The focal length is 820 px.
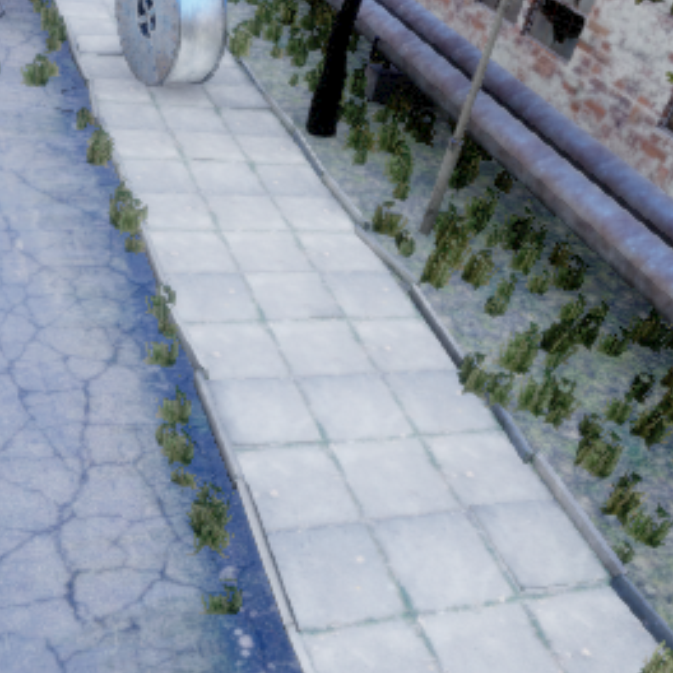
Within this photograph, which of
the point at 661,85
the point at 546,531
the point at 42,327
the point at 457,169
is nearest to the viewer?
the point at 546,531

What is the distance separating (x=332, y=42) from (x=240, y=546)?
30.2 ft

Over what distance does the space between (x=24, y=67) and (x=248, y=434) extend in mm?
8871

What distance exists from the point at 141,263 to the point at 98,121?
3.78 m

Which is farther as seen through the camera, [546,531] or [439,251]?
[439,251]

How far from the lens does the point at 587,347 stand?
10366mm

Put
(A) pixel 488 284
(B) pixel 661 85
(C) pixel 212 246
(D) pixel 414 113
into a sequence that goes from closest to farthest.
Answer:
(C) pixel 212 246
(A) pixel 488 284
(B) pixel 661 85
(D) pixel 414 113

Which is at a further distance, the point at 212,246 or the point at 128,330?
the point at 212,246

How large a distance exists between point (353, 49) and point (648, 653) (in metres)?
14.5

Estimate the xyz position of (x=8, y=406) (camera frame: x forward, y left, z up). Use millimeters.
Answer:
(7105, 2980, -647)

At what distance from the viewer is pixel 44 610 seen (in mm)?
5483

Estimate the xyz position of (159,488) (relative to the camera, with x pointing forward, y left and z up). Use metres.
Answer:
(6.74, 1.53, -1.31)

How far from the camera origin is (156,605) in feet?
18.9

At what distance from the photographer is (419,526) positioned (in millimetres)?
7132

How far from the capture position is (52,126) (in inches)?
474

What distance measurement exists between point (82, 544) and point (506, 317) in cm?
629

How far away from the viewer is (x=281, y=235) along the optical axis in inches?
430

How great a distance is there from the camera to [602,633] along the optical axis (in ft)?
21.8

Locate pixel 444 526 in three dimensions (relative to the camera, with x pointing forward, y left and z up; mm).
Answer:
(7214, -940, -1717)

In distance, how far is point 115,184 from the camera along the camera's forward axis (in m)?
11.0

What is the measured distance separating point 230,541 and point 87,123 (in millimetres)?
8161

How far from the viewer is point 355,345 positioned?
923 cm

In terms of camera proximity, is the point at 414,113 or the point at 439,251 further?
the point at 414,113
